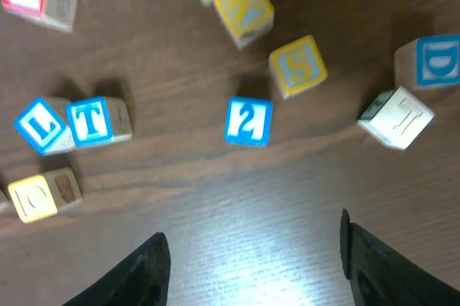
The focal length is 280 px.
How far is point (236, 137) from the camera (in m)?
0.189
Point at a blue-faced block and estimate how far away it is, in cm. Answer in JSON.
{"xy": [41, 126], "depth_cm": 19.5}
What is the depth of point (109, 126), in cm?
19.2
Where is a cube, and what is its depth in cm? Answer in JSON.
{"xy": [431, 59], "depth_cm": 17.6}
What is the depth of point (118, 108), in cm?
20.9
